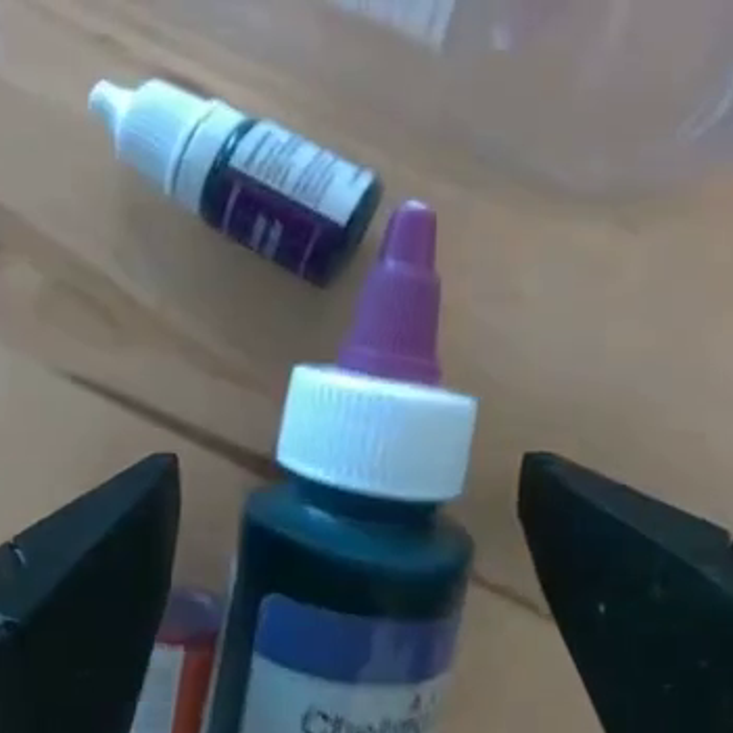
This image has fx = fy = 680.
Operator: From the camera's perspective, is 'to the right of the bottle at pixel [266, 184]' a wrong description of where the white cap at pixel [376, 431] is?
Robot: no
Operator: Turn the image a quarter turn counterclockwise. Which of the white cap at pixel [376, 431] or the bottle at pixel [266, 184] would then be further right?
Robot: the white cap
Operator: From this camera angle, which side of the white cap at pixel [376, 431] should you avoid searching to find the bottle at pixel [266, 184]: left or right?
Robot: right
